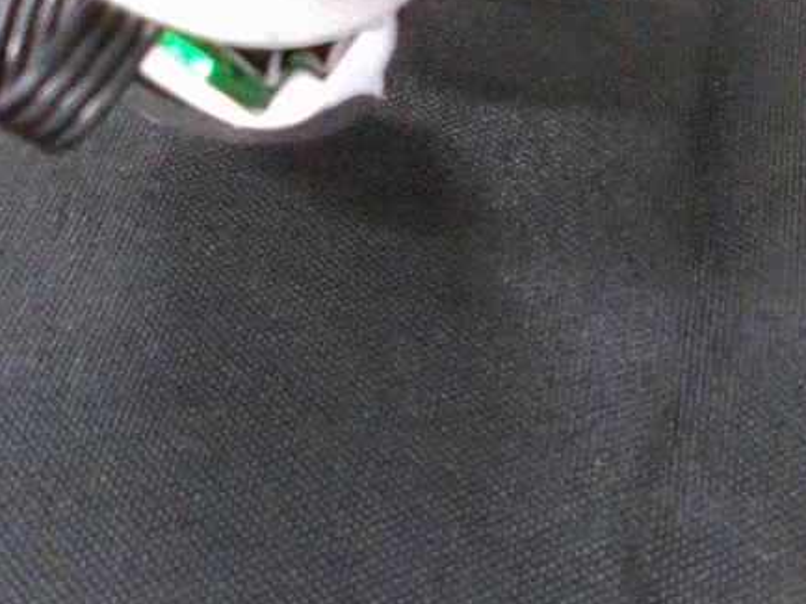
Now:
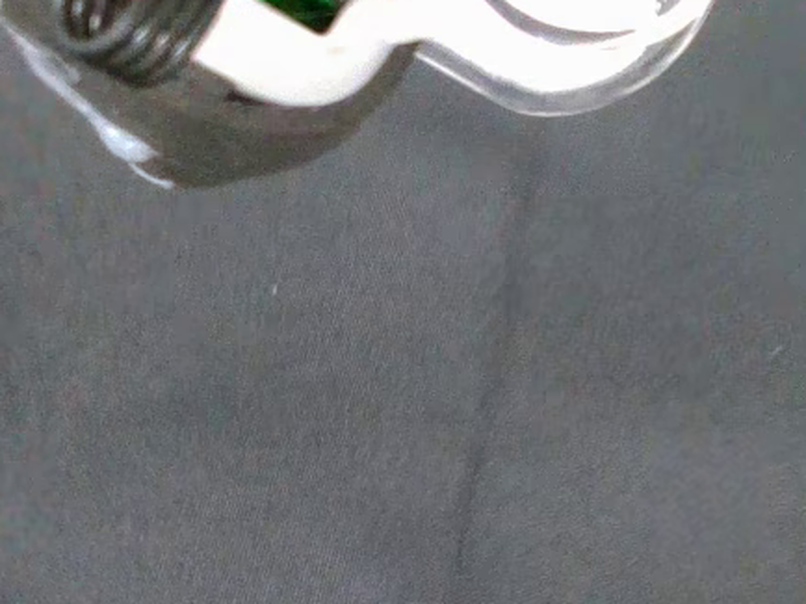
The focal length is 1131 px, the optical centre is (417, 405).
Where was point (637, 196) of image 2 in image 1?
out of view
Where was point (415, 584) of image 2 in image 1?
[610, 271]
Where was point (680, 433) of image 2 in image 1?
out of view
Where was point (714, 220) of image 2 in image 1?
out of view
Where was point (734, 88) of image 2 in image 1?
out of view
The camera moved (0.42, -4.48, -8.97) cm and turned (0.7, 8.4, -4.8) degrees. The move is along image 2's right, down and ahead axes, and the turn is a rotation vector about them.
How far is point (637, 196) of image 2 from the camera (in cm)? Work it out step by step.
Same point in image 1: out of view, so can't triangulate
Depth by eye ≈ 27.0 cm
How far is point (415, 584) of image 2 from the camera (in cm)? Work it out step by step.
Same point in image 1: (610, 271)
Lens distortion: small
Corrected for the turn = (610, 271) rotated by (-0.7, -8.4, 4.8) degrees = (452, 296)
Shift in y = 296 − 584 = -288 px
Pixels from centre = 296 − 405 = -109 px
Depth = (focal length × move down − pixels from centre × move ahead) ÷ shift = (1131 × (-4.48) − (-109) × (-8.97)) ÷ (-288) = (-5066.88 − 977.73) ÷ (-288) = -6044.61 ÷ (-288) = 21.0 cm
